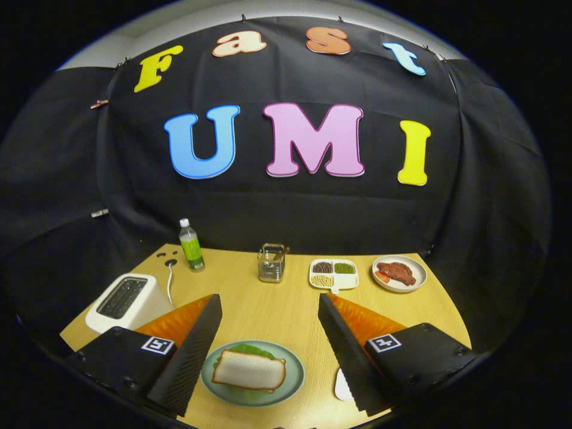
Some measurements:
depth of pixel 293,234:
74.8 centimeters.
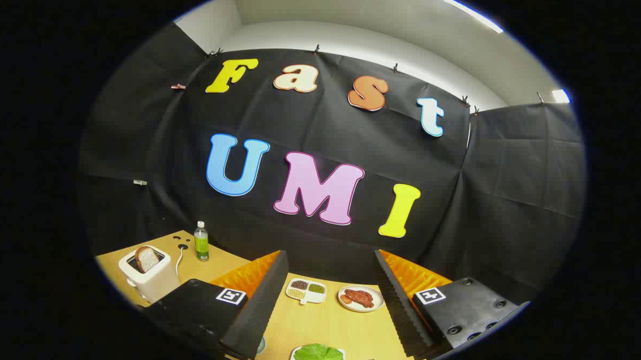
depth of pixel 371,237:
76.6 centimeters.
